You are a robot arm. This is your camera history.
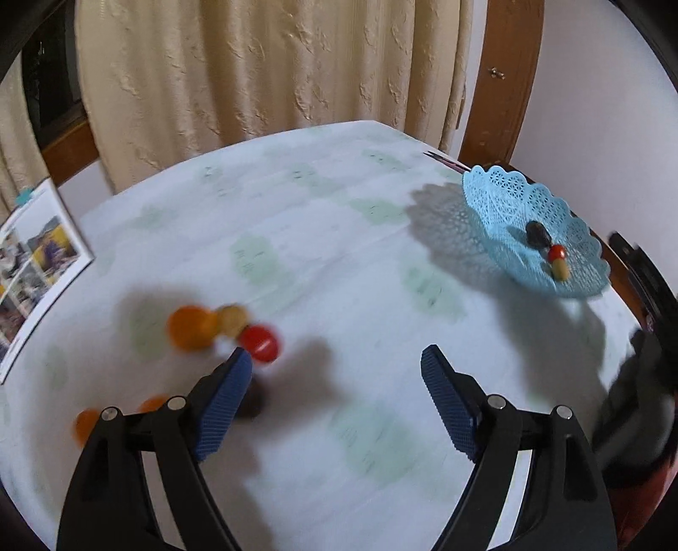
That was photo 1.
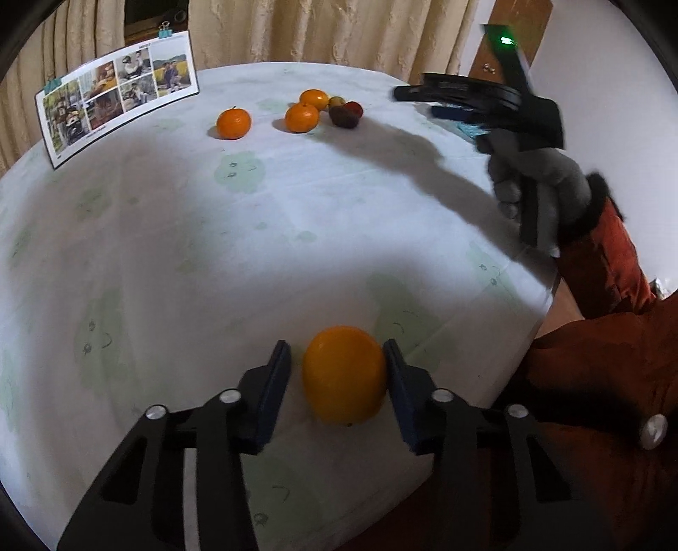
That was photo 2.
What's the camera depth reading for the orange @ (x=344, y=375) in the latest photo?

0.096 m, roughly.

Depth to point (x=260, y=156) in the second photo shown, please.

The depth is 0.225 m.

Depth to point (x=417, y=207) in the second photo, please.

Close to 0.217 m.

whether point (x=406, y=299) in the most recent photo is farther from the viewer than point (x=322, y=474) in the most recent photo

Yes

